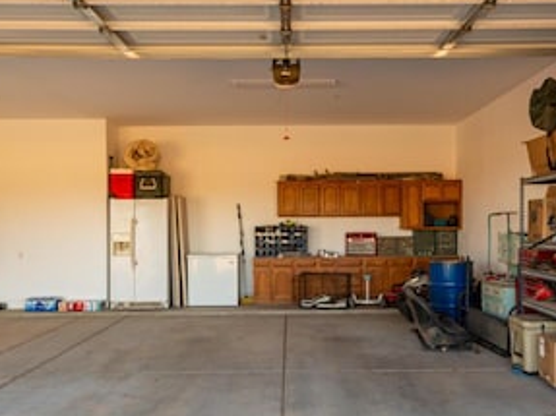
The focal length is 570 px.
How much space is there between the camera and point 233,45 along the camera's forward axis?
4240mm

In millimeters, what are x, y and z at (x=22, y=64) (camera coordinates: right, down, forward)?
(-2666, -1493, 6169)

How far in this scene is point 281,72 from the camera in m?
4.66

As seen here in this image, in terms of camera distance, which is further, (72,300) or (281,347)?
(72,300)

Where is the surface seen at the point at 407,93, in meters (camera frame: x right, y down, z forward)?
(1.68, -1.45, 7.22)

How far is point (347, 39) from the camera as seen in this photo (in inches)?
164

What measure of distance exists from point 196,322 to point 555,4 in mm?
5817

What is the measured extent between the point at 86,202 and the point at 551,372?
285 inches

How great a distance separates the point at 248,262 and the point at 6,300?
12.6 feet

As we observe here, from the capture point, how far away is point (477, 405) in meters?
3.82

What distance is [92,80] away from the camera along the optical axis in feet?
22.1

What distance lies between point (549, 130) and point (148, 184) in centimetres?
623

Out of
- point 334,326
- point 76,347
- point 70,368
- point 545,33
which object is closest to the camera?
point 545,33

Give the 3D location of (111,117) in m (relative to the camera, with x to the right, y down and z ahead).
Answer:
(-2.56, -1.40, 9.02)

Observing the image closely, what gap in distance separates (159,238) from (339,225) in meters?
2.97

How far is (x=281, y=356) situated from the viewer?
215 inches

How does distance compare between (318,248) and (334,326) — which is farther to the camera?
(318,248)

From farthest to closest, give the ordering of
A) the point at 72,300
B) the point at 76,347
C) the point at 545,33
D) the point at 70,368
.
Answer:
the point at 72,300 → the point at 76,347 → the point at 70,368 → the point at 545,33

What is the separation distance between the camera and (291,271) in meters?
9.11

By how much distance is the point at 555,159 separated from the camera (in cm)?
441

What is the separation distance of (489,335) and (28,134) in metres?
7.48

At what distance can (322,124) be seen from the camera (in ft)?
31.4

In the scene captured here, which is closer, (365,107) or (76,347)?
(76,347)
